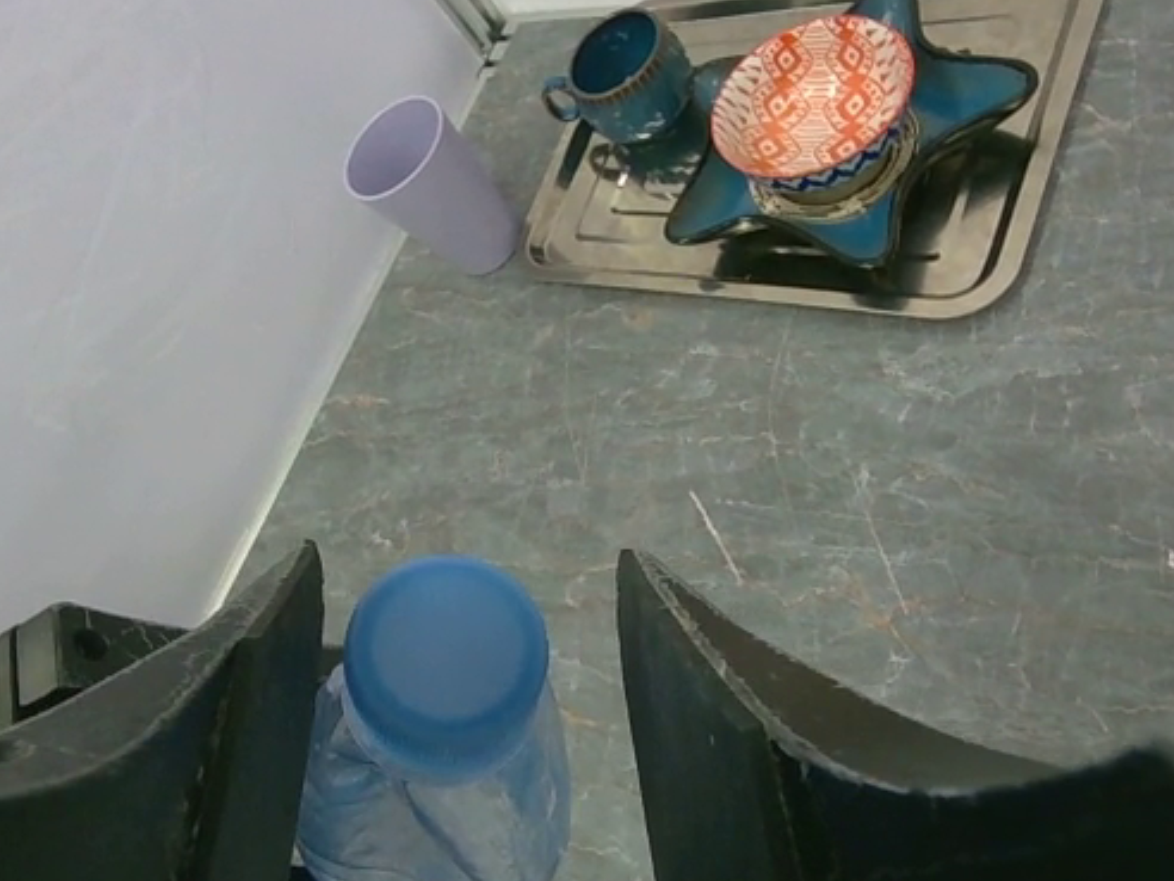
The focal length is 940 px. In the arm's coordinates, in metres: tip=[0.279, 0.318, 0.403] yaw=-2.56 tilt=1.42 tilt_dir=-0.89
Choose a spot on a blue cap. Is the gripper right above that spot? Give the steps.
Blue cap: pixel (447, 652)
Spot straight below the gripper: (470, 571)
Gap right in the image ≈ -0.004 m
Gap up in the image ≈ -0.013 m
Image right, in the arm's axes = (cos(yaw), sin(yaw)) = (cos(-2.56), sin(-2.56)) = (-0.836, -0.549)
Image up, in the arm's axes = (-sin(yaw), cos(yaw)) = (0.549, -0.836)
Move = gap right × image right + gap up × image up = -0.004 × (-0.836, -0.549) + (-0.013) × (0.549, -0.836) = (-0.004, 0.013) m
Target = tip + move = (0.279, 0.318) + (-0.004, 0.013) = (0.275, 0.331) m
Distance to move = √((-0.004)² + 0.013²) = 0.014 m
Lined up (within 0.02 m)? 0.014 < 0.02, so yes
